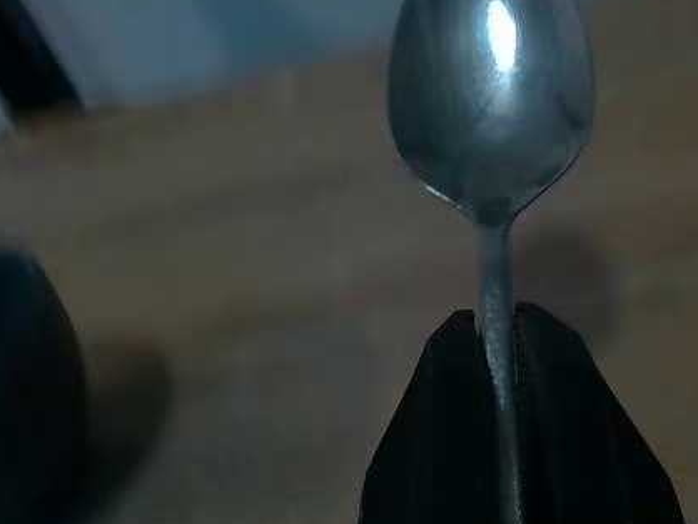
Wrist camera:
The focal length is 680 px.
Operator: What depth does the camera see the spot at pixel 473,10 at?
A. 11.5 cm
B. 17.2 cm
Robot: A
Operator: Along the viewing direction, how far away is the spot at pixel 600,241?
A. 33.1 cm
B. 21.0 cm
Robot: B
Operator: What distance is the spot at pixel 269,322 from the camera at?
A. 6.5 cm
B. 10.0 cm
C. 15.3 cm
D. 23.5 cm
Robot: D
